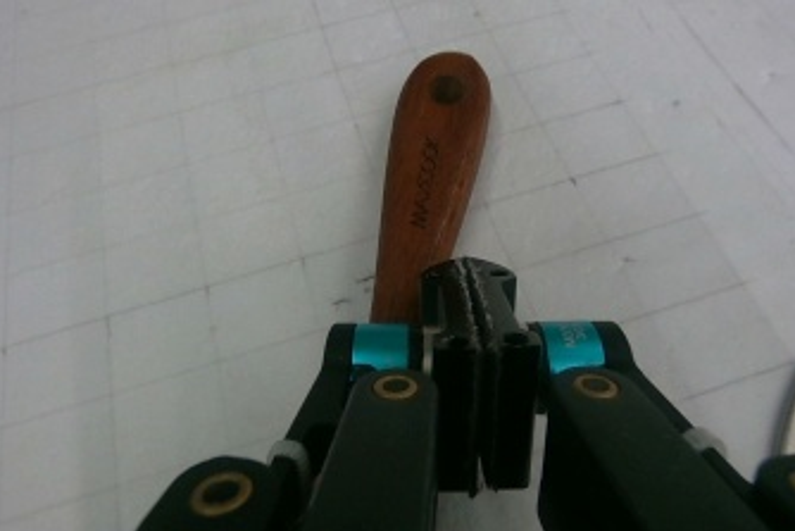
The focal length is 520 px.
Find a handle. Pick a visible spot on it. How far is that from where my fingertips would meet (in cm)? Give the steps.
Where the fingertips would meet: at (450, 315), depth: about 11.2 cm
Handle: at (441, 110), depth: about 12.2 cm
Ahead = object depth - fingertip depth = 12.2 - 11.2 = 1.0 cm
Right of the fingertips: about -0.1 cm
Down from the fingertips: about -4.8 cm
Distance = sqrt(ahead^2 + right^2 + down^2) = sqrt(1.0^2 + (-0.1)^2 + (-4.8)^2) = 4.9 cm
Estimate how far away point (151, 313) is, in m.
0.12
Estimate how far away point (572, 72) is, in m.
0.14
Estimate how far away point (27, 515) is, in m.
0.10
